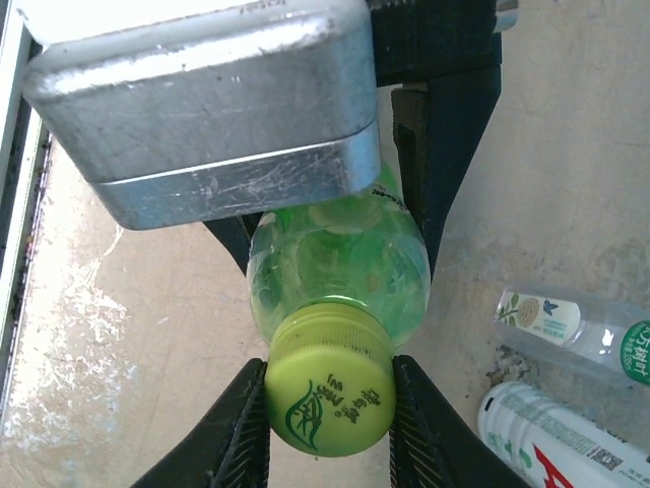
From the camera's view, does putting your hand on the right side of the round yellow-green plastic screw cap at pixel (328, 381) and pushing move the round yellow-green plastic screw cap at pixel (328, 381) toward the white bottle at pixel (587, 332)?
no
Which side of the round yellow-green plastic screw cap at pixel (328, 381) is the midpoint between the white bottle at pixel (587, 332) and the round yellow-green plastic screw cap at pixel (328, 381), right or left?
right
If a torch held at the camera lights two identical objects, which ends up lit more weakly, the round yellow-green plastic screw cap at pixel (328, 381) or the white bottle at pixel (587, 332)?
the white bottle
